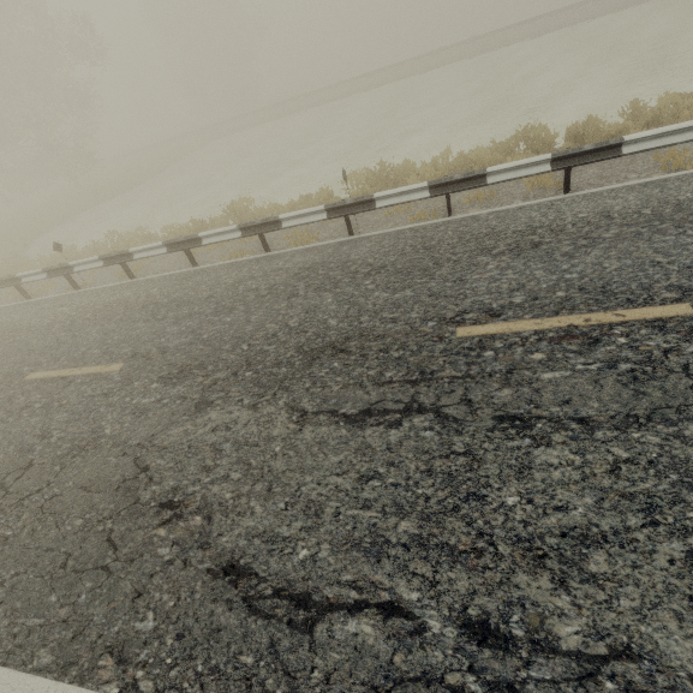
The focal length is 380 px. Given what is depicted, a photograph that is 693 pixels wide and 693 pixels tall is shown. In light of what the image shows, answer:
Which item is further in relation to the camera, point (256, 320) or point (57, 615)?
point (256, 320)

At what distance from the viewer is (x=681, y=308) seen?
3927 mm

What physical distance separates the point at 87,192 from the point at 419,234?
30573 millimetres

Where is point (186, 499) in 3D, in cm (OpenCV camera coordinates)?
(-159, 151, 381)

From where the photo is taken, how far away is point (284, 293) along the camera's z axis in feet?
21.5

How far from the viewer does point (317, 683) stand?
98.7 inches

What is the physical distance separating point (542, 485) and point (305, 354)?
3005mm

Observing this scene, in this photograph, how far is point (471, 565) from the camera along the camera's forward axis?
2.75 metres

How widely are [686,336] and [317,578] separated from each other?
12.8ft

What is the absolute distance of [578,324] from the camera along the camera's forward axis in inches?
162

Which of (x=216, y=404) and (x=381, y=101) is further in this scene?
(x=381, y=101)

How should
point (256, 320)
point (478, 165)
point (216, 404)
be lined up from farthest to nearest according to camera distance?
point (478, 165) > point (256, 320) > point (216, 404)

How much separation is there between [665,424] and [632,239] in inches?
120

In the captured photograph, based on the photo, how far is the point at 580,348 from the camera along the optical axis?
388 cm

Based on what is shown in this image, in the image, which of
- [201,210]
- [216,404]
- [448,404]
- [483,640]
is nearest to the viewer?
[483,640]

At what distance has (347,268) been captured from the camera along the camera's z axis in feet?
21.9

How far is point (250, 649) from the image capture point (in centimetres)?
274

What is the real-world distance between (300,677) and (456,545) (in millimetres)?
1343

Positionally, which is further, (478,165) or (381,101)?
(381,101)

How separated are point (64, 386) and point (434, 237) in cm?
667

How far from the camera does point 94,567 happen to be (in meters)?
3.53

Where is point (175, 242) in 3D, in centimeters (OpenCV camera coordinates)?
(-389, -239, 855)
